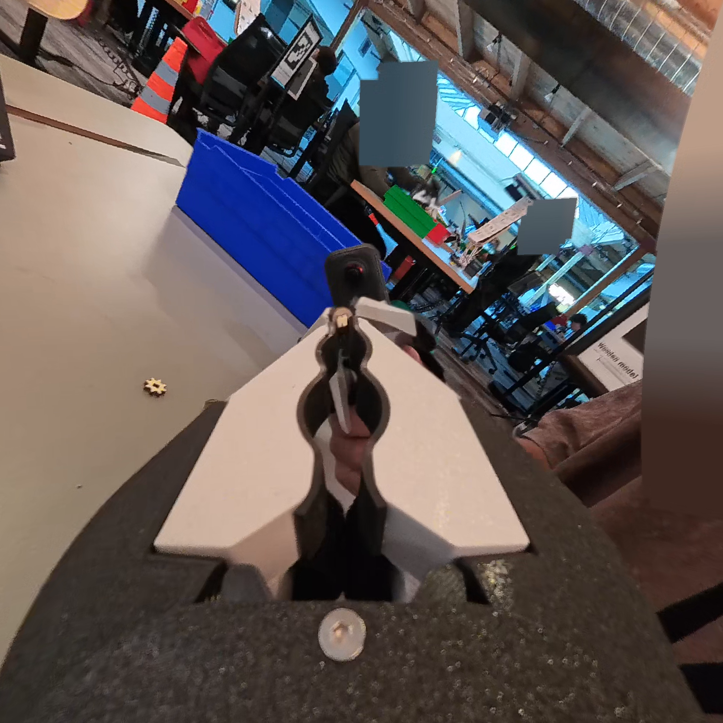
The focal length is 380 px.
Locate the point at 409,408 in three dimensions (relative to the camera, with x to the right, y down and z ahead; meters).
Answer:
(0.012, 0.012, 0.095)

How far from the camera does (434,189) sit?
2.29 m

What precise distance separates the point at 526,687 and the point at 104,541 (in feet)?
0.21

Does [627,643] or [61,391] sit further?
[61,391]

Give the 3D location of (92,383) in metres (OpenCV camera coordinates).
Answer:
(-0.173, 0.015, 0.241)

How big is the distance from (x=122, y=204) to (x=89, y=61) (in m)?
3.91

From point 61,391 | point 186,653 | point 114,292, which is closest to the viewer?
point 186,653

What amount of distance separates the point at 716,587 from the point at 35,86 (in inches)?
33.45

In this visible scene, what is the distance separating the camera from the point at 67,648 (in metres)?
0.05

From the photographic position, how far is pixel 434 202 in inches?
90.84

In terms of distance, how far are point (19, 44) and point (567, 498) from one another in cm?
364.5

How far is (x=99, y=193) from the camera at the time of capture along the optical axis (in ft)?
1.38

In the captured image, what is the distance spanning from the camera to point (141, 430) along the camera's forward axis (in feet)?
0.79

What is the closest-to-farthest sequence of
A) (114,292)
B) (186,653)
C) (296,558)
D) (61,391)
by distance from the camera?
(186,653)
(296,558)
(61,391)
(114,292)

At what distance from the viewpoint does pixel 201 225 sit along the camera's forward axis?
1.734 ft

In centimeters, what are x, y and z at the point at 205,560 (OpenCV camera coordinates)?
(-2.5, 3.2, 6.1)

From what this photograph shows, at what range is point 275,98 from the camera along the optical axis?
3.23 m

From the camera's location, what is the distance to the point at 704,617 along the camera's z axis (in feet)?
0.66

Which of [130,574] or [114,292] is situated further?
[114,292]

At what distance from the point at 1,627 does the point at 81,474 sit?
7.2cm

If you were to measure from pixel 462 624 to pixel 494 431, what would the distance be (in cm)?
4.6

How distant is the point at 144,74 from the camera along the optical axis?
383.6 centimetres
